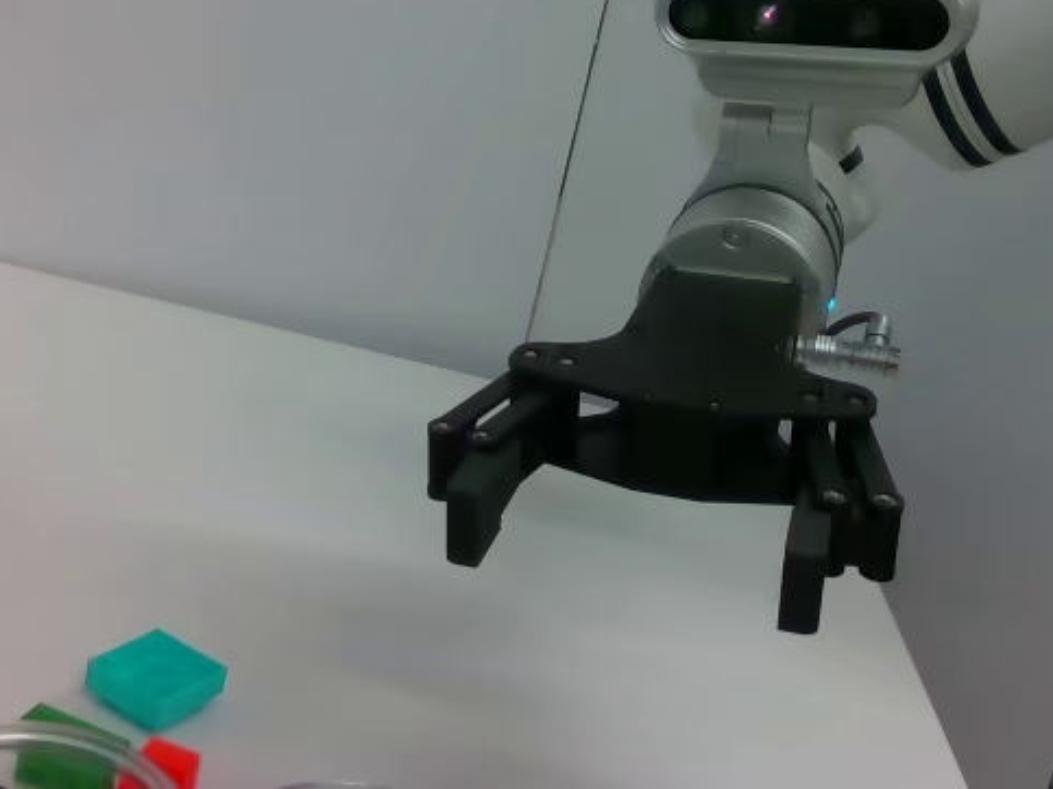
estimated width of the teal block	36 mm.
